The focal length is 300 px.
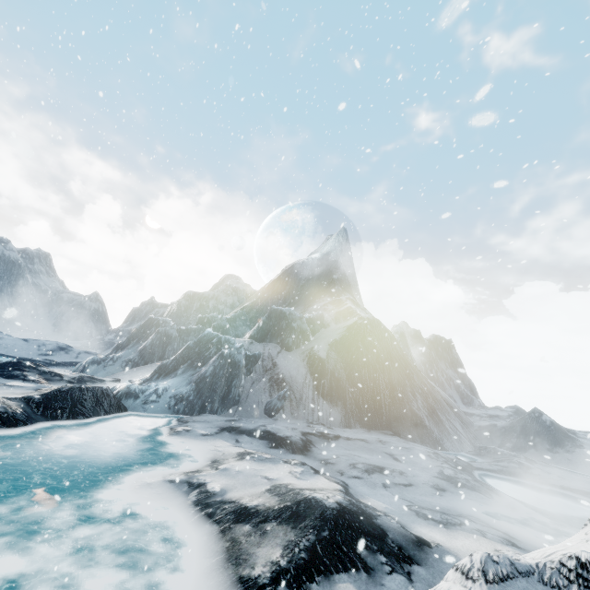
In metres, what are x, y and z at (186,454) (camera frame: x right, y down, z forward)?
(-4.10, 6.05, 11.16)

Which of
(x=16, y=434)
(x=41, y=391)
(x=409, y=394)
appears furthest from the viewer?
(x=409, y=394)

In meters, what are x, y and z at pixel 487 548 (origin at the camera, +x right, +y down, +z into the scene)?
(4.58, 6.03, 7.03)

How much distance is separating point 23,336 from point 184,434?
71.8 meters

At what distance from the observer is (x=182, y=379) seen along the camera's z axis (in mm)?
21078

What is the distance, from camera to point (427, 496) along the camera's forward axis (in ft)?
34.7

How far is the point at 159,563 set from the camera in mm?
5320

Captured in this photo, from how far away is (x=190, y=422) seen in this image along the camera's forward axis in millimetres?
15961

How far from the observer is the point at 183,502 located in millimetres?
7223

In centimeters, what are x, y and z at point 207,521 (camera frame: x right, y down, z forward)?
(-193, 501, 653)

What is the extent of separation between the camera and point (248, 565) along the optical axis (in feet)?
16.8

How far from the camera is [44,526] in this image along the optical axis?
5.83 meters

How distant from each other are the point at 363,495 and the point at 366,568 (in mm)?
4243

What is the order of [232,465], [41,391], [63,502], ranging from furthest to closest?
[41,391], [232,465], [63,502]

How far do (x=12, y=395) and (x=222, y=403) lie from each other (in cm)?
1100

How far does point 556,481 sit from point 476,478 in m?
6.18

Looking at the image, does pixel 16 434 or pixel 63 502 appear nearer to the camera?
pixel 63 502

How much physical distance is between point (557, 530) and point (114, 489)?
45.1ft

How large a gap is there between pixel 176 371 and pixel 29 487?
14772mm

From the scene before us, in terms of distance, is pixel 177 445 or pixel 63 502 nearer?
pixel 63 502

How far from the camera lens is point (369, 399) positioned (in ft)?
78.0

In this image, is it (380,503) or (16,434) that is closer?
(380,503)

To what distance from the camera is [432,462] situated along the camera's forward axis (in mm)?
14883
